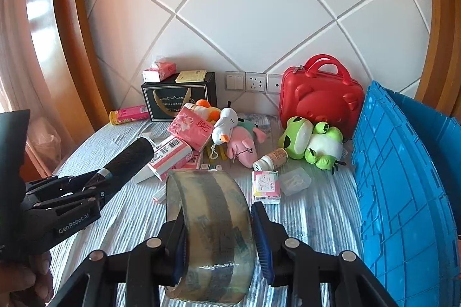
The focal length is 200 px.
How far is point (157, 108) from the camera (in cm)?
76.0
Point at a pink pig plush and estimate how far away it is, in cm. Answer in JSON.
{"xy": [243, 144], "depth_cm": 54.2}
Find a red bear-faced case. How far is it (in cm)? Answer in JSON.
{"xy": [320, 100], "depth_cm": 54.6}
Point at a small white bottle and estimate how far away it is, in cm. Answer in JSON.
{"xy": [272, 160], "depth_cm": 54.7}
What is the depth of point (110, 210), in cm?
49.8
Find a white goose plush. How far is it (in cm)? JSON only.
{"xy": [224, 129], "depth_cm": 53.0}
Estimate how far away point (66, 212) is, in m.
0.108
